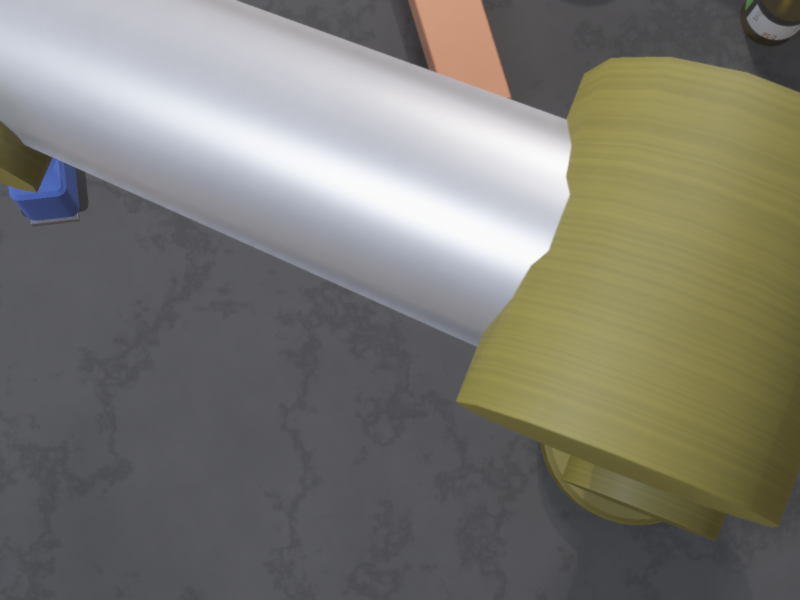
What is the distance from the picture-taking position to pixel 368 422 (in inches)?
34.94

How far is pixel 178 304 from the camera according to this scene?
2.947 ft

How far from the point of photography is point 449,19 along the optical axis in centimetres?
87.9

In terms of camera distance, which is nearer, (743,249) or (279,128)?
(743,249)

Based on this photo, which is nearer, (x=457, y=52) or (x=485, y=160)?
(x=485, y=160)

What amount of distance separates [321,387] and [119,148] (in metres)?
0.50

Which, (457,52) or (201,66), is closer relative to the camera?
(201,66)

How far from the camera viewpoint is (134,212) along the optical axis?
2.974 feet

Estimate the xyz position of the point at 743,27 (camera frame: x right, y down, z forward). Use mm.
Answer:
(249, -197, 918)

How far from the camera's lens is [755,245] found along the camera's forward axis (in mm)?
321

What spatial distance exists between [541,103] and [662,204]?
60.1 cm

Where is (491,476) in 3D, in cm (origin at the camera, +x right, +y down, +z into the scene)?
(6.4, 12.3, 88.3)

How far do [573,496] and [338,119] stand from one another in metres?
0.53

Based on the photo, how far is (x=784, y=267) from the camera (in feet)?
1.06

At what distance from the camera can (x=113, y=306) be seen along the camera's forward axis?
89.8cm

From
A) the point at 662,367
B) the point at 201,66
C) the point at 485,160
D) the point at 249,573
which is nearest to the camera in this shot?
the point at 662,367

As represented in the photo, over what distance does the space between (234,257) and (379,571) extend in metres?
0.24

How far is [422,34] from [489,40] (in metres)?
0.05

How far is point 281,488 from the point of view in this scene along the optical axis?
88.2 centimetres

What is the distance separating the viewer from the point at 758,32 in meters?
0.90

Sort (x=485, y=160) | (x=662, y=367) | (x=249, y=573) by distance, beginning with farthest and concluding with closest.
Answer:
(x=249, y=573)
(x=485, y=160)
(x=662, y=367)

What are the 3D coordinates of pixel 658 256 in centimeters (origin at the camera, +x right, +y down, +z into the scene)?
(6.6, -1.1, 32.3)

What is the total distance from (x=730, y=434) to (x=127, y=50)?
21.9cm
